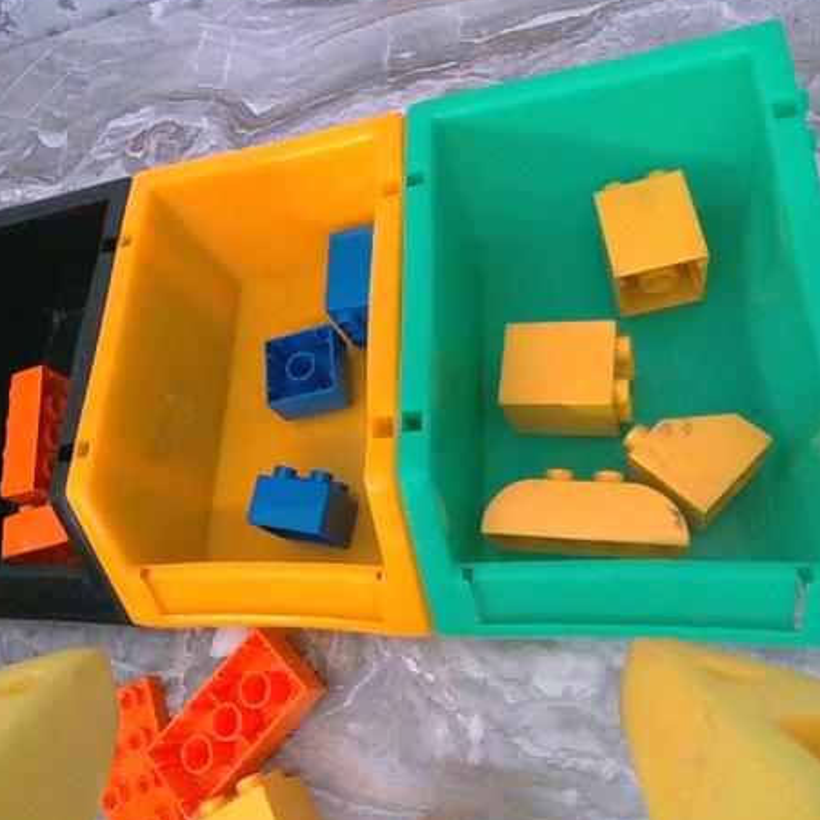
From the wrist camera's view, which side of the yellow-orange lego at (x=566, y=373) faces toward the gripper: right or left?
left

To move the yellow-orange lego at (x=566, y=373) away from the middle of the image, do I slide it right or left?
right

